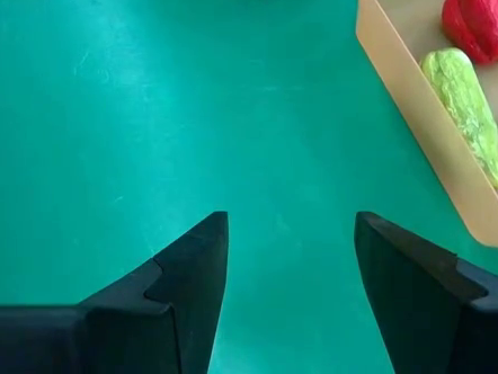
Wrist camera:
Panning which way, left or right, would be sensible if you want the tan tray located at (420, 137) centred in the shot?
right
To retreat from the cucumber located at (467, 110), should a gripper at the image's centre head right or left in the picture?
left
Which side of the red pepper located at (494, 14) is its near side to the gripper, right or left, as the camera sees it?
left
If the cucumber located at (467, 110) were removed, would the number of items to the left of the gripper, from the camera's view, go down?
no
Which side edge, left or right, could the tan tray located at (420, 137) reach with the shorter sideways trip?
right
